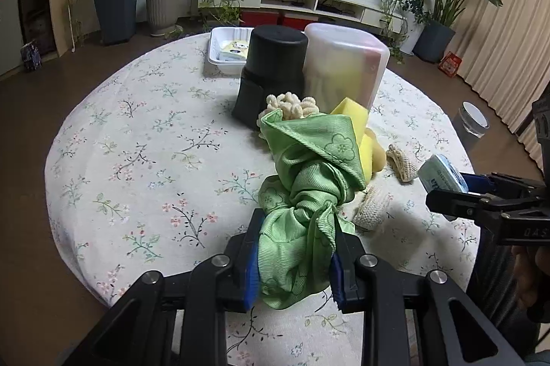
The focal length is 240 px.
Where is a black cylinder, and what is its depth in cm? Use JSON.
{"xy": [276, 48], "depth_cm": 23.2}
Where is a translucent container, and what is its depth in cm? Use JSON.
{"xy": [346, 61], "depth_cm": 25.7}
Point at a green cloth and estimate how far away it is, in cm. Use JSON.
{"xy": [314, 151], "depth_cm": 10.0}
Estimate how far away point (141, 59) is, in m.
0.37
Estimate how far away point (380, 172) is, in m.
0.28
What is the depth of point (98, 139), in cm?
22.6
